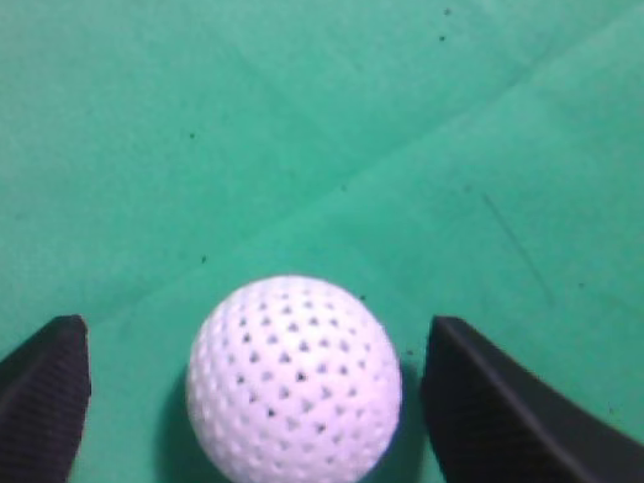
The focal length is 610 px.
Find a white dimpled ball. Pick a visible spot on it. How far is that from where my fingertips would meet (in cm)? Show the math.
Where the fingertips would meet: pixel (260, 363), depth ≈ 12.0 cm
White dimpled ball: pixel (294, 391), depth ≈ 9.8 cm
Forward = object depth − fingertip depth = 9.8 − 12.0 = -2.2 cm
Right of the fingertips ≈ 0.5 cm
Down from the fingertips ≈ -0.1 cm
Total distance = √(forward² + right² + down²) = √((-2.2)² + 0.5² + (-0.1)²) = 2.3 cm
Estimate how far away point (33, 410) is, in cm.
9.4
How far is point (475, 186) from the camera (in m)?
0.141
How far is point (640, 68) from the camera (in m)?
0.143
